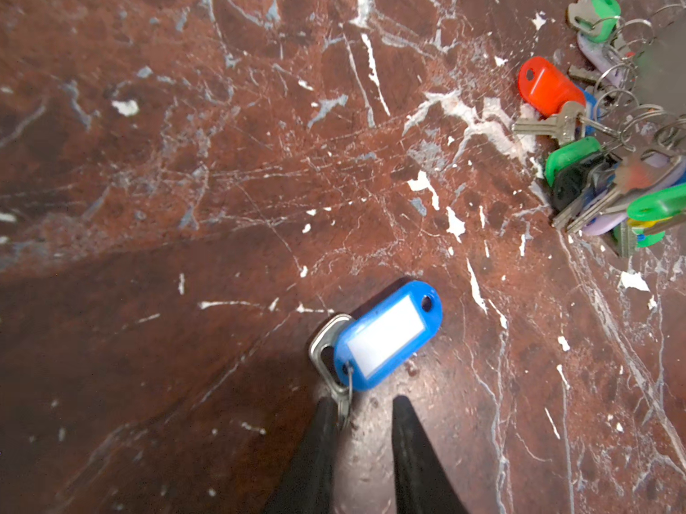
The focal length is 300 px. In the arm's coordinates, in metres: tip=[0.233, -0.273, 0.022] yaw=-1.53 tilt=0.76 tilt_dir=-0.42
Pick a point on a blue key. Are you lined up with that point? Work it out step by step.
Blue key: pixel (387, 335)
Going straight down, the gripper lands at: (345, 405)
Offset right in the image ≈ 0.015 m
Offset up in the image ≈ 0.021 m
Image right, in the arm's axes = (cos(yaw), sin(yaw)) = (cos(-1.53), sin(-1.53)) = (0.041, -0.999)
Image up, in the arm's axes = (-sin(yaw), cos(yaw)) = (0.999, 0.041)
Move = offset right × image right + offset up × image up = 0.015 × (0.041, -0.999) + 0.021 × (0.999, 0.041) = (0.022, -0.014) m
Goal = tip + move = (0.233, -0.273) + (0.022, -0.014) = (0.255, -0.287) m
Length of the move = √(0.022² + (-0.014)²) = 0.026 m
Lined up (within 0.02 m)? 0.026 ≥ 0.02, so no
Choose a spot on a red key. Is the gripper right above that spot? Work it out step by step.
Red key: pixel (547, 87)
Going straight down, the gripper lands at: (345, 405)
Offset right in the image ≈ 0.111 m
Offset up in the image ≈ 0.140 m
Image right, in the arm's axes = (cos(yaw), sin(yaw)) = (cos(-1.53), sin(-1.53)) = (0.041, -0.999)
Image up, in the arm's axes = (-sin(yaw), cos(yaw)) = (0.999, 0.041)
Move = offset right × image right + offset up × image up = 0.111 × (0.041, -0.999) + 0.140 × (0.999, 0.041) = (0.144, -0.105) m
Goal = tip + move = (0.233, -0.273) + (0.144, -0.105) = (0.377, -0.378) m
Length of the move = √(0.144² + (-0.105)²) = 0.178 m
Lined up (within 0.02 m)? 0.178 ≥ 0.02, so no
